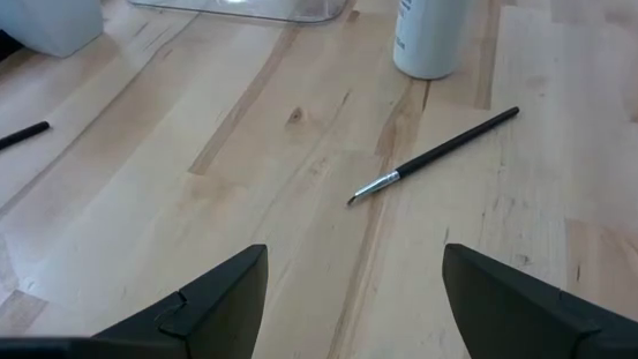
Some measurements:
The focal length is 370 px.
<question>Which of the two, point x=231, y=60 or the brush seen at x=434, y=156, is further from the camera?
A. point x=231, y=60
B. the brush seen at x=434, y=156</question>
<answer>A. point x=231, y=60</answer>
